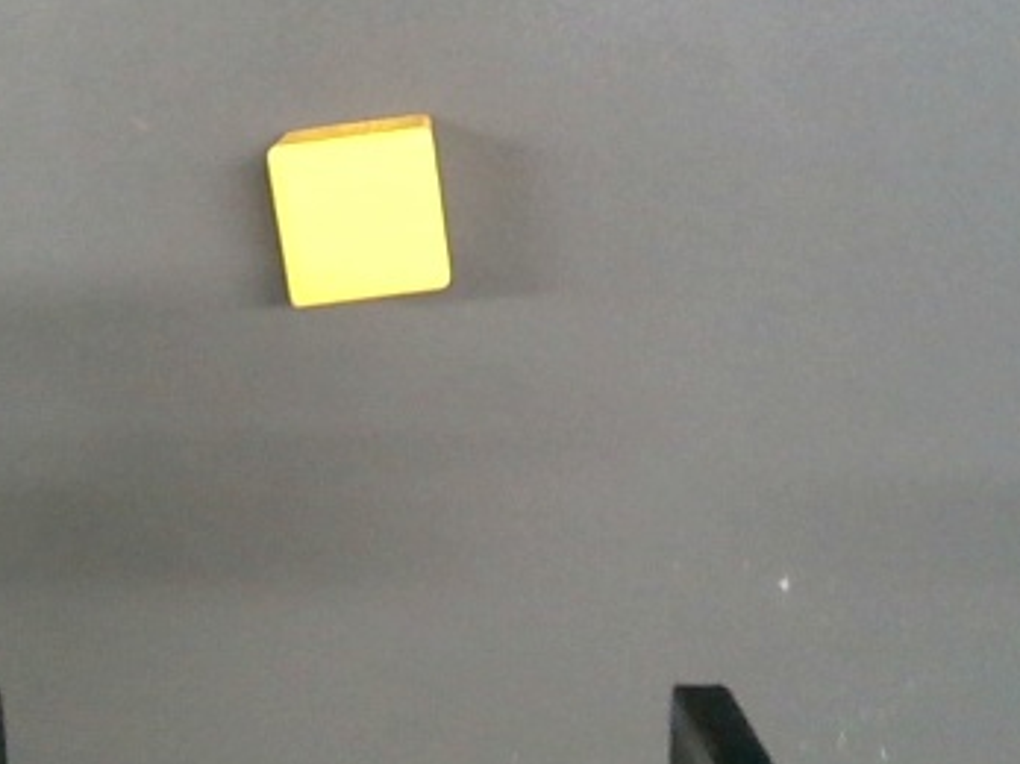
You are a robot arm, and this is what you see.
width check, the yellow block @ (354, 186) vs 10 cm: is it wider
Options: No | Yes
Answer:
No
